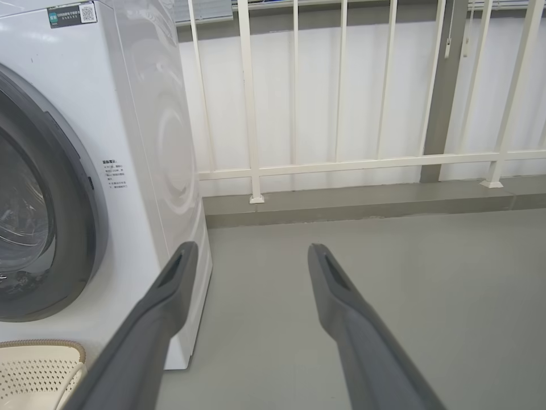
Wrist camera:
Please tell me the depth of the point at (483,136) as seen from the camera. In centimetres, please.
124.5 centimetres

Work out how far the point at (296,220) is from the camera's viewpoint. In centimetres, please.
122.9 centimetres

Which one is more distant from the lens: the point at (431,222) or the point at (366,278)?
The point at (431,222)

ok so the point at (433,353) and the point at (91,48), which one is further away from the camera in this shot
The point at (433,353)

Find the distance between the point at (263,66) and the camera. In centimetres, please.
110.2 centimetres

